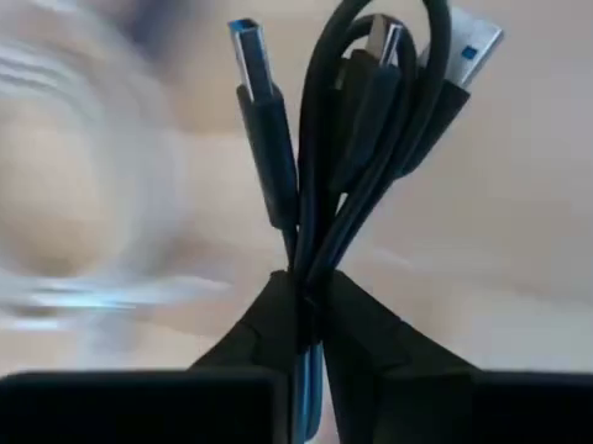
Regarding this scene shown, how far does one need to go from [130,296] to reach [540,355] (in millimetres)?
188

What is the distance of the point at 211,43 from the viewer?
0.172 metres

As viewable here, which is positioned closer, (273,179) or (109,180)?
(273,179)

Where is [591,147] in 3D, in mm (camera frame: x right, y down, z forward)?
(97, -25, 138)

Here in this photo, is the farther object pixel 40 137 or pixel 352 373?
pixel 40 137

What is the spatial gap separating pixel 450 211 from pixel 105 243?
17.0cm

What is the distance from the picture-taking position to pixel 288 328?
7.2cm

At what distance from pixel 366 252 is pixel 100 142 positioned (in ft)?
0.469

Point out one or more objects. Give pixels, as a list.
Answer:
- plugs (256,51)
- black USB cable (355,112)

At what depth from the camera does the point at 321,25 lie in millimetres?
156

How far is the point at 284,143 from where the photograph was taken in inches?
3.50

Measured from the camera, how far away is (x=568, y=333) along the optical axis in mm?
149

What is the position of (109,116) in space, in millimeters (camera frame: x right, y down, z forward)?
(-94, -53, 194)

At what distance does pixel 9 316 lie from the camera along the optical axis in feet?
0.798

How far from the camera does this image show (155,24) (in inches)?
7.02

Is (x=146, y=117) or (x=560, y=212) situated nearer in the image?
(x=560, y=212)

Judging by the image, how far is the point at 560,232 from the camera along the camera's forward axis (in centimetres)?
14.4

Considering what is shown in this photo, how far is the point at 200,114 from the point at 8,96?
0.408 ft
